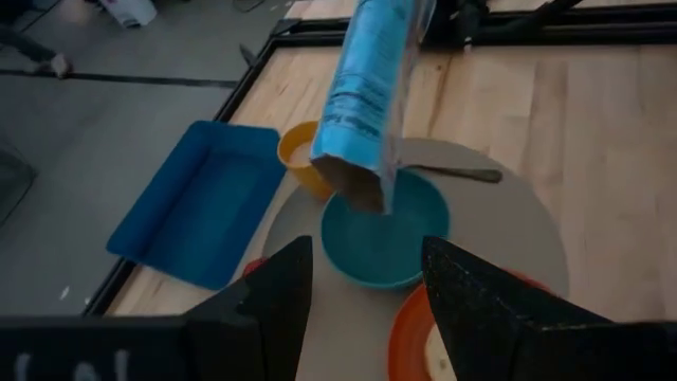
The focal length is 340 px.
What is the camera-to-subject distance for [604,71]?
52.0 cm

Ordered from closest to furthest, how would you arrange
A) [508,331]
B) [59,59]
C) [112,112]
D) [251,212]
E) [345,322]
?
[508,331] < [345,322] < [251,212] < [112,112] < [59,59]

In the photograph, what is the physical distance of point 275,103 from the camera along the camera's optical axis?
0.675 metres

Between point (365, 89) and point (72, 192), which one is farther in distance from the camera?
point (72, 192)

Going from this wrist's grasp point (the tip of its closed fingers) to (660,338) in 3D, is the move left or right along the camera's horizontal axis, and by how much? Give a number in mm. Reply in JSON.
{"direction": "right", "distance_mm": 23}

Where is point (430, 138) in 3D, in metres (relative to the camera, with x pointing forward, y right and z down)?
(0.533, 0.138, -0.087)

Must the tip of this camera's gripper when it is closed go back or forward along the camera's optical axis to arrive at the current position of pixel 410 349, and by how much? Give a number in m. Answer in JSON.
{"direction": "forward", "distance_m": 0.250}

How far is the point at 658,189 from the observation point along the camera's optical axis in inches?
15.97

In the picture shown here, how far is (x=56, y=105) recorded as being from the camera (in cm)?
274.7

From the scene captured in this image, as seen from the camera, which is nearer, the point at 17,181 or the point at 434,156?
the point at 434,156

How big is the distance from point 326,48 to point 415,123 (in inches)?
12.05

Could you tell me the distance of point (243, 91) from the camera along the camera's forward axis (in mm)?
712

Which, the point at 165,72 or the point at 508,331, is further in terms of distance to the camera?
the point at 165,72

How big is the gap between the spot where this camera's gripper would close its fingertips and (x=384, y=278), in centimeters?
29.8

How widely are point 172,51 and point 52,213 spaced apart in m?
1.524

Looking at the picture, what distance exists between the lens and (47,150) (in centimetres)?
241.8

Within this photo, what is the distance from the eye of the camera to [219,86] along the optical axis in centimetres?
233.3

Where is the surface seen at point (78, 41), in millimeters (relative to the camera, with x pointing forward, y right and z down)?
(3341, -2587, -1499)

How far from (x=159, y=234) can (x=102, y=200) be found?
1805mm

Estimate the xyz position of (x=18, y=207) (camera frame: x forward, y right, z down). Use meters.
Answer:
(2.153, -2.049, 0.090)

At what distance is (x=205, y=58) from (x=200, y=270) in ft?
8.242

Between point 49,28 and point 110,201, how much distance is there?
10.174ft

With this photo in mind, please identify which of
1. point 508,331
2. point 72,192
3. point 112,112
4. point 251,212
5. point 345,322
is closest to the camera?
point 508,331

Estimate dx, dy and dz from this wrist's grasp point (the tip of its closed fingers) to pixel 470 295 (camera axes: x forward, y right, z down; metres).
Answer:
(-0.035, 0.018, 0.003)

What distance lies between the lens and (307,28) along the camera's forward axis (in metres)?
0.780

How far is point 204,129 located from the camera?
598mm

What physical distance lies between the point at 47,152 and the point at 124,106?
61.2 cm
